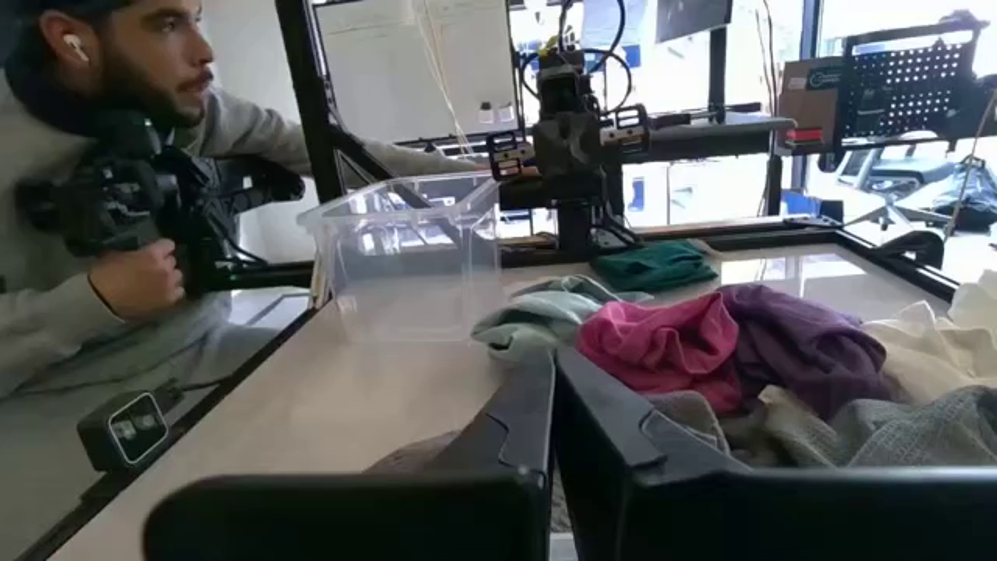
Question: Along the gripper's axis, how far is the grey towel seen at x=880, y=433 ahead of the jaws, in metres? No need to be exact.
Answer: About 0.11 metres along the axis.

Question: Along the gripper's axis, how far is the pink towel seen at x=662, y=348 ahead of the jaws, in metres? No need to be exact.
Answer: About 0.23 metres along the axis.

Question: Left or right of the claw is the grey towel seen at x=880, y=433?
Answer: Easy: right.

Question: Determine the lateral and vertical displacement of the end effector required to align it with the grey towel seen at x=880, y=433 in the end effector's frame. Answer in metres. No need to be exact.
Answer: Go 0.17 metres right and 0.10 metres down.

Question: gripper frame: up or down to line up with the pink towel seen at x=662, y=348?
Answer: The gripper should go down.

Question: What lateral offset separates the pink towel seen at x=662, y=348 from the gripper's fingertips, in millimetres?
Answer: Maybe 101 millimetres right.

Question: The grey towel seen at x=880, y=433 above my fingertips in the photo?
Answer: No.

